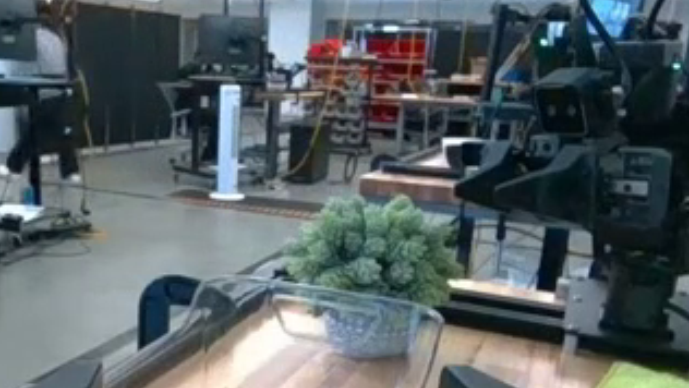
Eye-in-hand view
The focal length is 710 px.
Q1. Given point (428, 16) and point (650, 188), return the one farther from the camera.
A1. Looks like point (428, 16).

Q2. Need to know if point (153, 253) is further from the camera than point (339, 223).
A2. Yes

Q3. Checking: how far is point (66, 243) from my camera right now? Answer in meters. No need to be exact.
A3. It's 4.1 m away.

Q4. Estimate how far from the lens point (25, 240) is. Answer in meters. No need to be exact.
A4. 4.0 m or so.

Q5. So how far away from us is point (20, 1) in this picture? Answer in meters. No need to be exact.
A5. Looks like 3.8 m.

